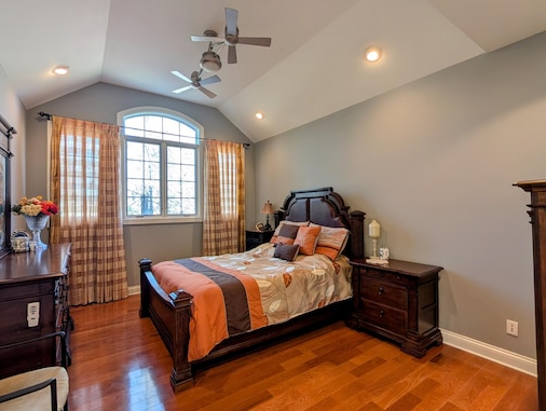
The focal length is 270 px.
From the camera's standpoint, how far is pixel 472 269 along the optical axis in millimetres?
2701

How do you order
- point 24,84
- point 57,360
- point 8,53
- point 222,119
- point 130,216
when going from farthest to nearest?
1. point 222,119
2. point 130,216
3. point 24,84
4. point 8,53
5. point 57,360

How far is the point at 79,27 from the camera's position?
2433mm

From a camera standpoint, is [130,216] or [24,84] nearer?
[24,84]

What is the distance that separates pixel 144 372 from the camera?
2.26m

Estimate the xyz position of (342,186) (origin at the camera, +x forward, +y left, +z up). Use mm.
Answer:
(3945, -975, 277)

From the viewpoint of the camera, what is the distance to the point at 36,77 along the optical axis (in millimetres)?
2942

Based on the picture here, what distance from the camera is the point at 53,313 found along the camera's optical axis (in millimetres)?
1697

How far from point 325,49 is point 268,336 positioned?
319 centimetres

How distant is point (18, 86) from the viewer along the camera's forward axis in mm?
2964

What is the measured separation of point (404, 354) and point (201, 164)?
4165mm

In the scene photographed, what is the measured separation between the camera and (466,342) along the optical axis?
8.91 ft

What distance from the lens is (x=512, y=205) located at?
2.46 m

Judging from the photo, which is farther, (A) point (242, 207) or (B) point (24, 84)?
(A) point (242, 207)

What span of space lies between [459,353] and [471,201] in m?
1.45

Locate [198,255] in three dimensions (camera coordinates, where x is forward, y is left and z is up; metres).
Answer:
(4.94, 1.38, -0.91)

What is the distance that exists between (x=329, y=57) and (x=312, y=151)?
145 cm

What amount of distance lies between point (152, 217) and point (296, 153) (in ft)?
8.80

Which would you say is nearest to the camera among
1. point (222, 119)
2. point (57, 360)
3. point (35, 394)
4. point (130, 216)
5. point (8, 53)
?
point (35, 394)

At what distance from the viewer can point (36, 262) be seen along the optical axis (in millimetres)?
2106

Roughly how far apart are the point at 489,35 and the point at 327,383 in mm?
3153

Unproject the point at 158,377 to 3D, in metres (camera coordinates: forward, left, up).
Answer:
(2.21, 0.95, -1.41)

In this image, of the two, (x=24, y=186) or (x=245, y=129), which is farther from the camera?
(x=245, y=129)
